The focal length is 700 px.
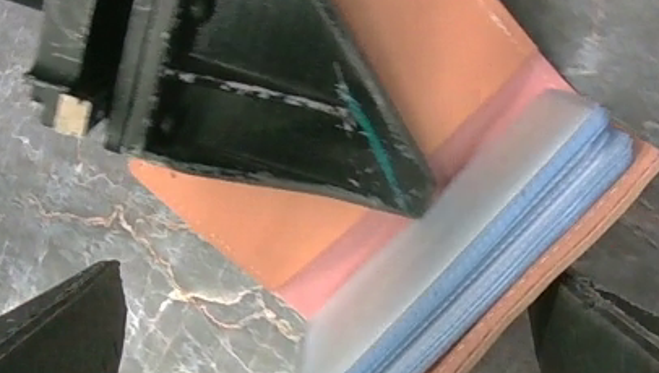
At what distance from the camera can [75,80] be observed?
0.154 m

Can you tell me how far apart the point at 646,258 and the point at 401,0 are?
92mm

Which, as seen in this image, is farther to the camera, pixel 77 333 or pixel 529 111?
pixel 529 111

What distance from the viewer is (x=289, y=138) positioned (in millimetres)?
182

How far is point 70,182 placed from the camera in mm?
302

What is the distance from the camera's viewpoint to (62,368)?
0.113 meters

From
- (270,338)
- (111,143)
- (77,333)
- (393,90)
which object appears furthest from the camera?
(270,338)

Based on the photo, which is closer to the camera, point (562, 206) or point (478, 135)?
point (562, 206)

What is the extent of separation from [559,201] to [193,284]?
0.151 meters

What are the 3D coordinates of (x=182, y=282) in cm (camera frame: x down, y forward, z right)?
(3.5, 25.5, -5.3)

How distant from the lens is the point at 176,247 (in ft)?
0.857

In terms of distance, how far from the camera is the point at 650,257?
177 millimetres

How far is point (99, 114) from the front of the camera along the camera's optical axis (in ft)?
0.528

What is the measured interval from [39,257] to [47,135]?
0.056 meters

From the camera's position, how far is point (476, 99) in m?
0.192

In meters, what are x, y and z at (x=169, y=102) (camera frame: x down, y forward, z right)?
(-0.020, 0.170, -0.038)

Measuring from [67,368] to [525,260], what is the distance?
88 millimetres

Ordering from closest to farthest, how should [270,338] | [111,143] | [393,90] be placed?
[111,143]
[393,90]
[270,338]

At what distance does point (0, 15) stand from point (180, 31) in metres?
0.244

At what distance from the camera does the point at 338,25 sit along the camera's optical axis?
0.170 meters

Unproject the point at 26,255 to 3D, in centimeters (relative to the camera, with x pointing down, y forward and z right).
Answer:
(3.0, 30.6, -13.2)

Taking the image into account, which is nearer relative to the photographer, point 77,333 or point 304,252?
point 77,333

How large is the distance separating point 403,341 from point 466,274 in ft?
0.064
